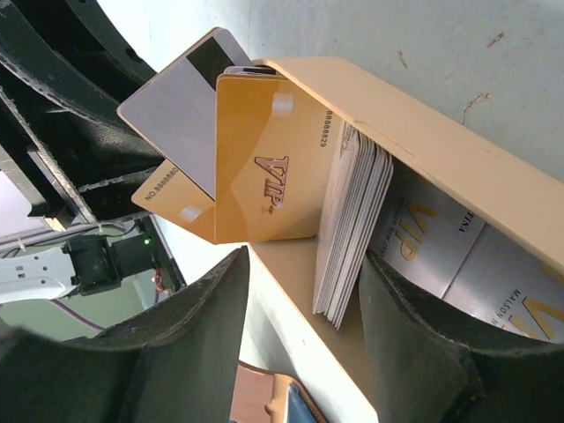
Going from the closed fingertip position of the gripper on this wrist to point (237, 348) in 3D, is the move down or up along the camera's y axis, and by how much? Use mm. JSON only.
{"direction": "down", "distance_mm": 26}

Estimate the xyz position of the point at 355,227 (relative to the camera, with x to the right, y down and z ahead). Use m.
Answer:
(0.027, 0.006, 0.136)

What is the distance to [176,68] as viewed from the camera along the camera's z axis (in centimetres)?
14.2

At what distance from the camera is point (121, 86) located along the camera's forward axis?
19.1 centimetres

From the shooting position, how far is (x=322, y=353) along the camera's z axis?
261 millimetres

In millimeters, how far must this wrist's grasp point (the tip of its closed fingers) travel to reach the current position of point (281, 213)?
35

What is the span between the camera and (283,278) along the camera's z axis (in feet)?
0.613

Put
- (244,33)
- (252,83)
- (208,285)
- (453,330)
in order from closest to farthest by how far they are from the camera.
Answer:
(453,330)
(208,285)
(252,83)
(244,33)

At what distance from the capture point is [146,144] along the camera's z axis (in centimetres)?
18.1

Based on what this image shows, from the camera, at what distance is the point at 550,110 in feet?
0.339

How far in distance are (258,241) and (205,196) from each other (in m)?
0.033

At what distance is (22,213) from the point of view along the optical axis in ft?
2.809

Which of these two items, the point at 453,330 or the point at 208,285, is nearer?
the point at 453,330

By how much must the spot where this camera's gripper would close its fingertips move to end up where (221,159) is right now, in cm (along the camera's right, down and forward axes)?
(-3.3, -3.8, 0.7)

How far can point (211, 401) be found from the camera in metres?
0.087

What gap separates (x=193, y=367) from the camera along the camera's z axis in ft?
0.240

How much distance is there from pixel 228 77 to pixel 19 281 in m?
0.501

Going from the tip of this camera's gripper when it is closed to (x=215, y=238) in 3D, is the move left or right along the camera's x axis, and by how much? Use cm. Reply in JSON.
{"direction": "left", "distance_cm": 3.9}

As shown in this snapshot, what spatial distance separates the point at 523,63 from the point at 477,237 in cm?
5.4

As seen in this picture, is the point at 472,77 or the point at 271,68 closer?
the point at 472,77

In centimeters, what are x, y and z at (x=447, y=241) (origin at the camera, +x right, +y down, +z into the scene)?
(5.8, 1.0, 12.9)

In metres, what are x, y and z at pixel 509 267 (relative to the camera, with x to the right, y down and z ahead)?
(0.070, 0.017, 0.112)

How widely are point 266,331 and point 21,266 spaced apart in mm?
367

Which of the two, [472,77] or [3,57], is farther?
[3,57]

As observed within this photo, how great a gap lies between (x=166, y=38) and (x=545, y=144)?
13.55 inches

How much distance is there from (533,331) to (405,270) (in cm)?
5.0

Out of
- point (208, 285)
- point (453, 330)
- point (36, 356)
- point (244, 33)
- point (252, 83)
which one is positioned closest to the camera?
point (36, 356)
